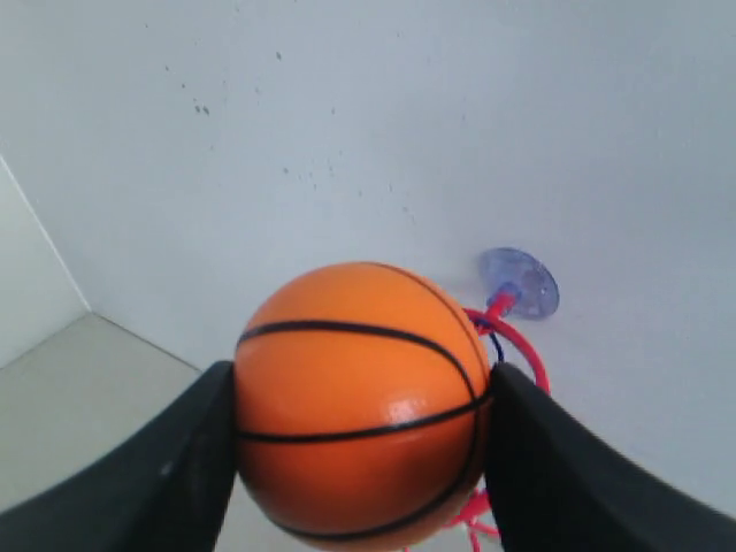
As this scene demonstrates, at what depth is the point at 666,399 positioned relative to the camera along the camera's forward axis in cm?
25.0

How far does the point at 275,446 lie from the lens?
9.7cm

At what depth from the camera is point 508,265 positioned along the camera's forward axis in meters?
0.263

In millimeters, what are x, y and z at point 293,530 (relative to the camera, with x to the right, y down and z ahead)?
(-8, 30, 62)

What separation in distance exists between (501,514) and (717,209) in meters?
0.170

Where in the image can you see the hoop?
(520, 280)

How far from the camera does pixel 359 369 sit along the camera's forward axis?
0.098 meters

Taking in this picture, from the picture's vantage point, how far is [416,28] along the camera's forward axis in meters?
0.232

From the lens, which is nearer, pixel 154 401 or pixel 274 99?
pixel 274 99

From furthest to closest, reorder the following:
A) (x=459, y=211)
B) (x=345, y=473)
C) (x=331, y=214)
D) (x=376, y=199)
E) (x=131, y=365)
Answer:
(x=131, y=365)
(x=331, y=214)
(x=376, y=199)
(x=459, y=211)
(x=345, y=473)

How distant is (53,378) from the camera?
72.0cm

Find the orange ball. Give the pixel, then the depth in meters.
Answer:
(362, 397), 0.097 meters

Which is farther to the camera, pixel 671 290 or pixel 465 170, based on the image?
pixel 465 170

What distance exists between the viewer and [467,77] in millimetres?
228

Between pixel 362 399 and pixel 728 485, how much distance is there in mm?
237

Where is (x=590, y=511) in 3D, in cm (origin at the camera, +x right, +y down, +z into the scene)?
(2.9, 3.4, 7.5)

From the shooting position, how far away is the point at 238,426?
10.6cm

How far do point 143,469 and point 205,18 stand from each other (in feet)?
0.949

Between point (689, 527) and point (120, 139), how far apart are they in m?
0.475
